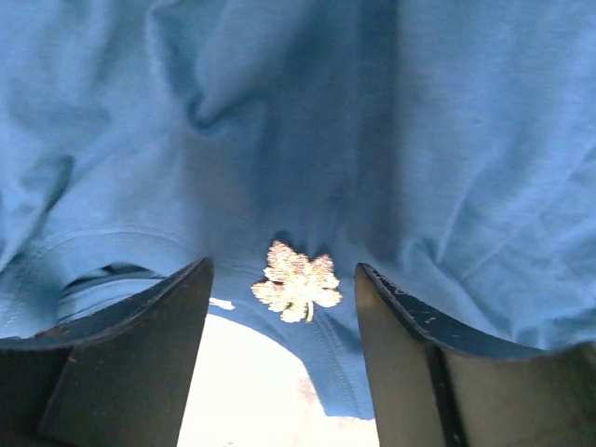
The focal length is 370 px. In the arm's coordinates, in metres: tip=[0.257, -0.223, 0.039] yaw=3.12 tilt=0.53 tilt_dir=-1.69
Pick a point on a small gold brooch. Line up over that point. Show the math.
Small gold brooch: at (299, 283)
Spot straight below the gripper: (281, 252)
Gap right in the image ≈ 0.008 m
Gap up in the image ≈ -0.016 m
Image right, in the arm's axes = (cos(yaw), sin(yaw)) = (cos(3.12), sin(3.12)) = (-1.000, 0.022)
Image up, in the arm's axes = (-sin(yaw), cos(yaw)) = (-0.022, -1.000)
Move = gap right × image right + gap up × image up = 0.008 × (-1.000, 0.022) + (-0.016) × (-0.022, -1.000) = (-0.008, 0.016) m
New position = tip + move = (0.257, -0.223) + (-0.008, 0.016) = (0.249, -0.207) m
Distance to move = √((-0.008)² + 0.016²) = 0.018 m
Lined up before moving (within 0.02 m)? 0.018 < 0.02, so yes
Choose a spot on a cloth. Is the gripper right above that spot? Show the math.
Cloth: at (406, 137)
Spot straight below the gripper: (281, 252)
Gap right in the image ≈ 0.039 m
Gap up in the image ≈ 0.056 m
Image right, in the arm's axes = (cos(yaw), sin(yaw)) = (cos(3.12), sin(3.12)) = (-1.000, 0.022)
Image up, in the arm's axes = (-sin(yaw), cos(yaw)) = (-0.022, -1.000)
Move = gap right × image right + gap up × image up = 0.039 × (-1.000, 0.022) + 0.056 × (-0.022, -1.000) = (-0.040, -0.055) m
New position = tip + move = (0.257, -0.223) + (-0.040, -0.055) = (0.217, -0.278) m
Distance to move = √((-0.040)² + (-0.055)²) = 0.068 m
Lined up (within 0.02 m)? 0.068 ≥ 0.02, so no
